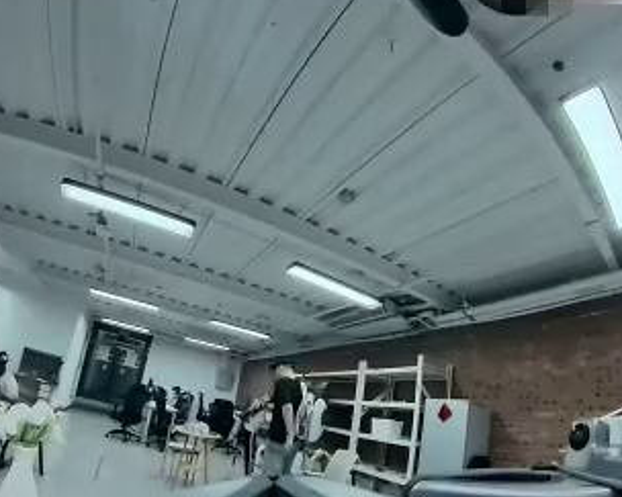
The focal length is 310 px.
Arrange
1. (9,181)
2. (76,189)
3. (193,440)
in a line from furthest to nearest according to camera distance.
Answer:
(193,440), (9,181), (76,189)

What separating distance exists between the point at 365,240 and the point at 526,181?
1.550 m

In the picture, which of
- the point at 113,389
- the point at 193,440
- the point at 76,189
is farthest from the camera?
the point at 113,389

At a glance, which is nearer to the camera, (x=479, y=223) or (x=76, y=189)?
(x=76, y=189)

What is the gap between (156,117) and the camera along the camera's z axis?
2067mm

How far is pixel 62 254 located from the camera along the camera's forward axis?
386.9 centimetres

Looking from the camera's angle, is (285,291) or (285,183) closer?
(285,183)

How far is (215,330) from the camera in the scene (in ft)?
16.155

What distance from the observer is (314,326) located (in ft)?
16.534

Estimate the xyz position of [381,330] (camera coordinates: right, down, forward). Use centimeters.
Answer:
(112.8, 124.7, 467.2)

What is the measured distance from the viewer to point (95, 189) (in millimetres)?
2228

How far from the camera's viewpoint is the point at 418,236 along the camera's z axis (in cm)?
301.7

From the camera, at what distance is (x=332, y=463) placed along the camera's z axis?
2.853m

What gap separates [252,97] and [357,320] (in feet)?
11.657

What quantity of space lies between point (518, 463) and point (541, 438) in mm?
348

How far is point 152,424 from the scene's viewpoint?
12.698ft

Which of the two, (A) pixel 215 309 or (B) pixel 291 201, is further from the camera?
(A) pixel 215 309

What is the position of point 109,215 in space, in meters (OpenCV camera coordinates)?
(-2.268, -0.470, 3.129)

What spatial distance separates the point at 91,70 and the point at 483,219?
3.193m

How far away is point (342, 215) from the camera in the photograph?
289.7 cm

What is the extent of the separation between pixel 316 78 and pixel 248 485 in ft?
6.678

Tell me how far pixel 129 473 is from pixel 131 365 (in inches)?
76.43

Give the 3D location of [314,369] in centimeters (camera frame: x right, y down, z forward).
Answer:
(8.5, 210.4, 509.8)
